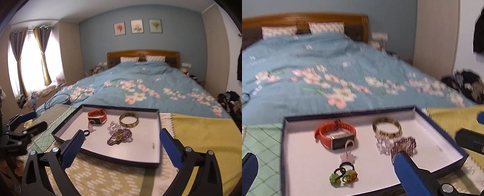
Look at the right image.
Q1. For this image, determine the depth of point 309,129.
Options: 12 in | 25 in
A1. 12 in

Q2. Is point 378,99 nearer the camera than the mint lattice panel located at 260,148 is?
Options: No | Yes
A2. No

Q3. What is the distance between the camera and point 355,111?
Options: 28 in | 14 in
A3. 14 in

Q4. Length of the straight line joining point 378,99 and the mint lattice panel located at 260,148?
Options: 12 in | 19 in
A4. 19 in

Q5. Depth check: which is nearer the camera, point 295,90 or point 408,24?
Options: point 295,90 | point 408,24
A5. point 295,90

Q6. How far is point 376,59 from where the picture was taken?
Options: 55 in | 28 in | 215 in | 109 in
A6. 55 in

